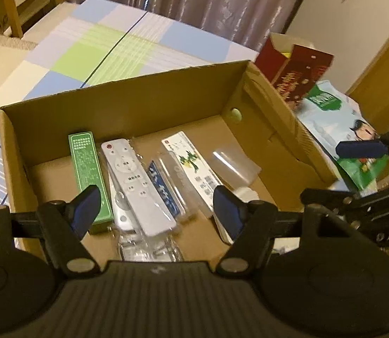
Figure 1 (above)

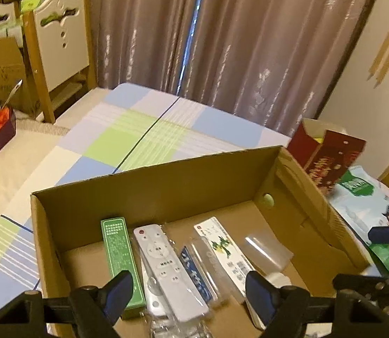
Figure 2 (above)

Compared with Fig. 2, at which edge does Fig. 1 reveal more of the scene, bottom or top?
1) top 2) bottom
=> 2
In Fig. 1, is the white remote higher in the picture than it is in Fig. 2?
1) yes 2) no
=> 1
